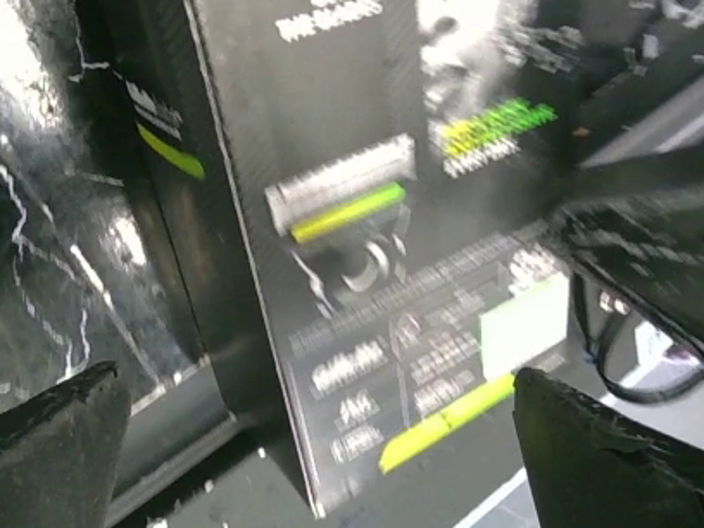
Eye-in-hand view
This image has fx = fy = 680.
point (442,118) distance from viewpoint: 150 mm
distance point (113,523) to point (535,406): 151 mm
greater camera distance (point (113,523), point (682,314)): point (113,523)
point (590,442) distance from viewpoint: 108 mm
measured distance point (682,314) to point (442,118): 74 mm
